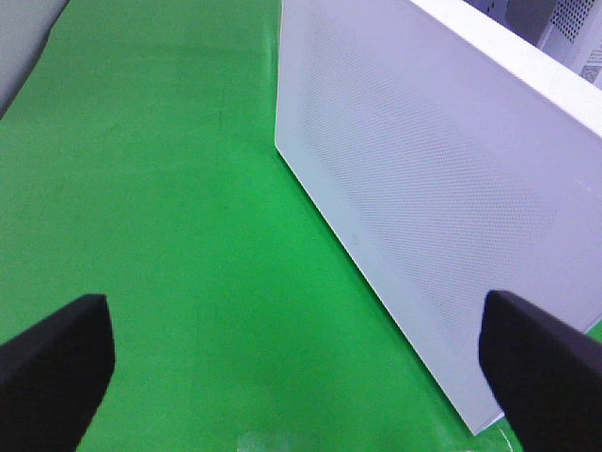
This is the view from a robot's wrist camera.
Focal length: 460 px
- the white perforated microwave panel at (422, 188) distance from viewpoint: 0.30 meters.
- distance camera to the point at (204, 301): 0.38 meters.
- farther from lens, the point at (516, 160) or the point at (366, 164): The point at (366, 164).
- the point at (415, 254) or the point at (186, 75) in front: The point at (415, 254).
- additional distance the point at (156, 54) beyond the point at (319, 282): 0.24 meters.
